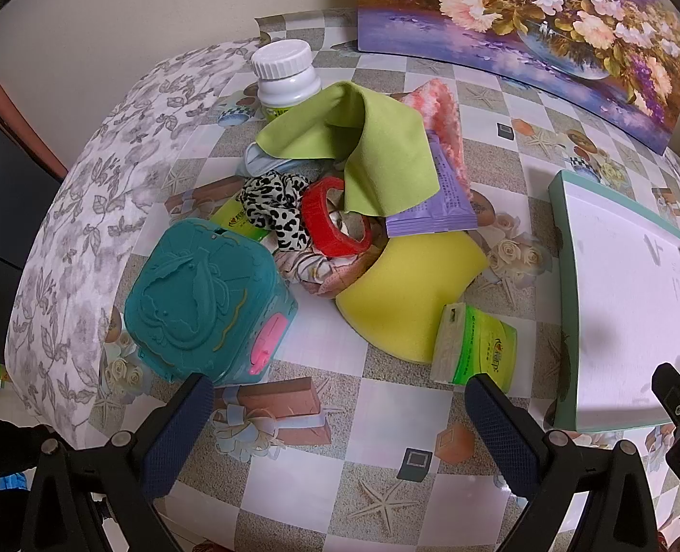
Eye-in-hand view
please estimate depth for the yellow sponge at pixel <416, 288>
7.0 inches
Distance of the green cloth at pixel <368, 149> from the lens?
6.1 inches
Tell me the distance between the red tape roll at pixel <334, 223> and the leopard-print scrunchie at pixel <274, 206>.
1.6 inches
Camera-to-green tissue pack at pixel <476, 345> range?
5.8 inches
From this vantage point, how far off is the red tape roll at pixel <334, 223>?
7.5 inches
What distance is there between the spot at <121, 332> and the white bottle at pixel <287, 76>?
10.5 inches
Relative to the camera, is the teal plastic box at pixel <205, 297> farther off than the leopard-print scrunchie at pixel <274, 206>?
No
